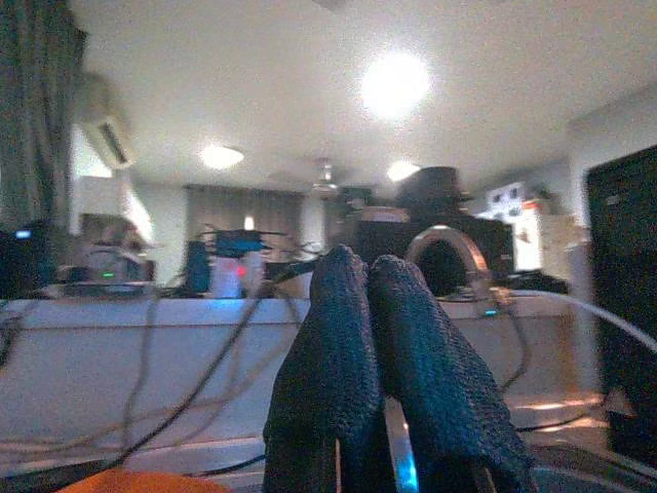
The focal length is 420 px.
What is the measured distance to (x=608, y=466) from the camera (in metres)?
0.569

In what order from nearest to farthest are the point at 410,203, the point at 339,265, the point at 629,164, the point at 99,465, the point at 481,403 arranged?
the point at 481,403
the point at 339,265
the point at 99,465
the point at 629,164
the point at 410,203

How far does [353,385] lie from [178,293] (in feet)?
1.842

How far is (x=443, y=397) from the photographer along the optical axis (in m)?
0.060

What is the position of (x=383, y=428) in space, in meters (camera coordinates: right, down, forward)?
(0.007, 0.026, 0.060)

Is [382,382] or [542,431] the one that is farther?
[542,431]

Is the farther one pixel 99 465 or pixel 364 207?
pixel 364 207

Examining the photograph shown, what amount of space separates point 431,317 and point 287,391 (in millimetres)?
27

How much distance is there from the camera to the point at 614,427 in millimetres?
601

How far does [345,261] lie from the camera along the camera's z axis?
87 mm

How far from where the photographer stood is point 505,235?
0.815m

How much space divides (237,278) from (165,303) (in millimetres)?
113

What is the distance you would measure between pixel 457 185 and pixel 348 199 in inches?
9.04

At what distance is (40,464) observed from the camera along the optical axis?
18.75 inches

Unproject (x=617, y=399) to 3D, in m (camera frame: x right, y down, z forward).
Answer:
(0.411, 0.217, 0.597)

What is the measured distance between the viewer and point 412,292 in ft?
0.249

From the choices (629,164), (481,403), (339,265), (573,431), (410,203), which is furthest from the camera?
(410,203)

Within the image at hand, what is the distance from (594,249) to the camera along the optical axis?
0.636 meters

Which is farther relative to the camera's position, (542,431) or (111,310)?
(542,431)

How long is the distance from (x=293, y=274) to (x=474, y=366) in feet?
1.769

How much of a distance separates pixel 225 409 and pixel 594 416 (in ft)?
1.905

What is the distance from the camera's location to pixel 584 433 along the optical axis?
2.204ft

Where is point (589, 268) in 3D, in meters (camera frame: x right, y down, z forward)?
(0.399, 0.031, 0.641)
